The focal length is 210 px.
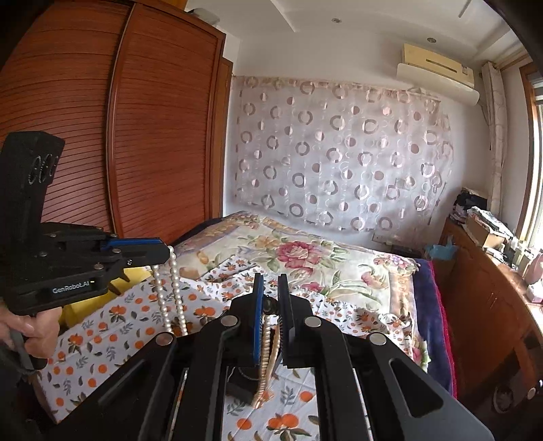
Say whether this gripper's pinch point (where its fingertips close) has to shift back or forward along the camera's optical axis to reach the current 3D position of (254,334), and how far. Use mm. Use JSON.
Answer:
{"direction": "back", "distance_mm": 53}

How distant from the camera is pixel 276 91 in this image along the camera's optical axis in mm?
1836

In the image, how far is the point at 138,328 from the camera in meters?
0.336

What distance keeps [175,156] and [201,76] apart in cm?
54.2

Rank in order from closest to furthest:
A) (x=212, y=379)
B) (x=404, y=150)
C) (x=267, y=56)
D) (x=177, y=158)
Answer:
(x=212, y=379) → (x=177, y=158) → (x=404, y=150) → (x=267, y=56)

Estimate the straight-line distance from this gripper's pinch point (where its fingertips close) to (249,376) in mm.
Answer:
251

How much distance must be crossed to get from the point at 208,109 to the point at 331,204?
4.758 feet

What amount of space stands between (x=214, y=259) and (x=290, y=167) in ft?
4.570

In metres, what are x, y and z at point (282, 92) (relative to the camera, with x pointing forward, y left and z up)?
(1.817, -0.125, 1.407)

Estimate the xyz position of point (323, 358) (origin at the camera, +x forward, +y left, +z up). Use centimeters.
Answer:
(6.0, -1.8, -4.4)

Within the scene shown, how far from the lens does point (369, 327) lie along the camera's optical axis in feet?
2.234

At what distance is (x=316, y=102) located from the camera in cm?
173.6

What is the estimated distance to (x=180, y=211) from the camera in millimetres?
1194

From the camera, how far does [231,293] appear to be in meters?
0.763

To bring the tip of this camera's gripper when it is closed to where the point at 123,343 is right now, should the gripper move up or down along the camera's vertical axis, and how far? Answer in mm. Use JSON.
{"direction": "down", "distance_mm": 190}

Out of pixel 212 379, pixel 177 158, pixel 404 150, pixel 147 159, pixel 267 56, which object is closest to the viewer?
pixel 212 379

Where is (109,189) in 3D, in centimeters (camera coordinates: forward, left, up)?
(70.6, 70.4, 17.5)

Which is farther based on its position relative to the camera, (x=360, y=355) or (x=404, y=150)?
(x=404, y=150)

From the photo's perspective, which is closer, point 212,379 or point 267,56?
point 212,379

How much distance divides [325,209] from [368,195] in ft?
1.511

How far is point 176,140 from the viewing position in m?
1.012

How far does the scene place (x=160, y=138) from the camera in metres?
0.901

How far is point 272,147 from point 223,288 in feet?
5.564

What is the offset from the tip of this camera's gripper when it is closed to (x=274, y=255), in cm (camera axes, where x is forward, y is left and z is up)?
(104.8, -2.3, -11.6)

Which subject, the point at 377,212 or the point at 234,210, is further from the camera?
the point at 234,210

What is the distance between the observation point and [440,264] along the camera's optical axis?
1.296 metres

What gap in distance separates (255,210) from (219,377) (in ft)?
7.768
